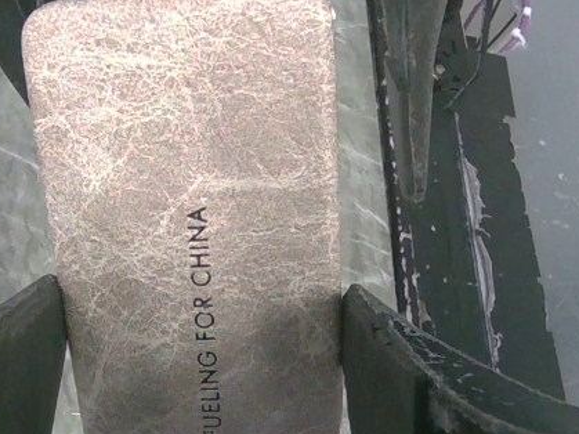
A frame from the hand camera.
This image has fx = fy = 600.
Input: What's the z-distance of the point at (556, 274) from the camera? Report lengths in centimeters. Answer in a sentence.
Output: The camera sees the point at (556, 274) at a depth of 48.8 cm.
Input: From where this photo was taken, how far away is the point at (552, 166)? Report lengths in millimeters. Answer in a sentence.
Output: The point at (552, 166) appears at a camera distance of 533 mm.
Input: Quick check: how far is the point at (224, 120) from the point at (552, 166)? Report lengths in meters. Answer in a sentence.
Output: The Euclidean distance from the point at (224, 120) to the point at (552, 166) measures 0.471 m.
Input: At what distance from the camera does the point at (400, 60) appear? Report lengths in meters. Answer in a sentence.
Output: The point at (400, 60) is at a depth of 0.150 m.
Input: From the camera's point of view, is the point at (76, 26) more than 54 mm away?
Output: Yes.
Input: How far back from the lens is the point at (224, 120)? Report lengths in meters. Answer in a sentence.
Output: The point at (224, 120) sits 0.125 m from the camera.
